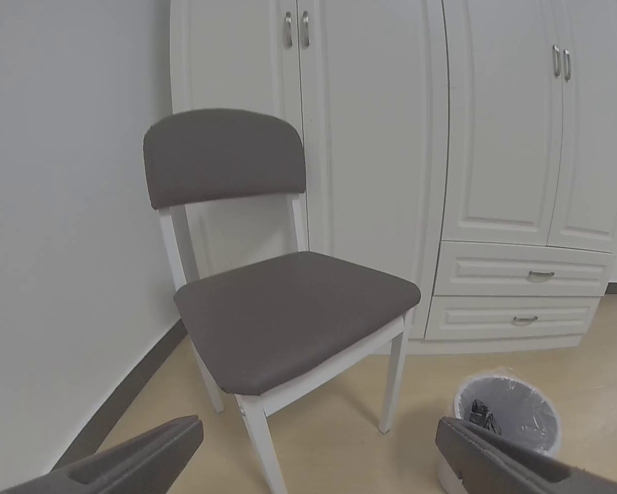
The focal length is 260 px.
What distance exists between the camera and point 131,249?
810mm

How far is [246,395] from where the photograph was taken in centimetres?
24.7

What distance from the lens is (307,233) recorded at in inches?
30.89

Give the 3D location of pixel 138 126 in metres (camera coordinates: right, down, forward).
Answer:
(-0.619, -0.463, 0.835)

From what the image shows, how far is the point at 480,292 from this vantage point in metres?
0.75

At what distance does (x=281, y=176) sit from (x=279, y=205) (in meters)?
0.12

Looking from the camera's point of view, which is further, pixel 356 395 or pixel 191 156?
pixel 356 395

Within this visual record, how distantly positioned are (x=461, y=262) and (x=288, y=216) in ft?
1.80

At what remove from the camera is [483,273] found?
73.4 centimetres

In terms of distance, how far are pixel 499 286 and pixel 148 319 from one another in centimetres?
125.7

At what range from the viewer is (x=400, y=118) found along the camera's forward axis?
65.8 cm

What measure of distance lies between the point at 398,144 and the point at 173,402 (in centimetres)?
103.7

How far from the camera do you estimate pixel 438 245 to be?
739 millimetres

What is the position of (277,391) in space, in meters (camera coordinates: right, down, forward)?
(-0.040, 0.180, 0.293)

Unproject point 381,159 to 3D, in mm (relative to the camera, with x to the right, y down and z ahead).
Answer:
(196, -244, 698)

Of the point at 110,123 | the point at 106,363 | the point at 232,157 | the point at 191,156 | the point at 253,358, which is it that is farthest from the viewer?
the point at 110,123

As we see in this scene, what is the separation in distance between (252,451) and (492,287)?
888 mm

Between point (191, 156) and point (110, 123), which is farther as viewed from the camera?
point (110, 123)

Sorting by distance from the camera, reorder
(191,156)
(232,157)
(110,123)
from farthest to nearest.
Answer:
(110,123), (232,157), (191,156)

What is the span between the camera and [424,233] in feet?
2.41

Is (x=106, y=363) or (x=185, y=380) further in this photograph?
(x=185, y=380)

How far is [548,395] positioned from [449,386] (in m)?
0.37

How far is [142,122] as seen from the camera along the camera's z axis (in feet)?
2.82
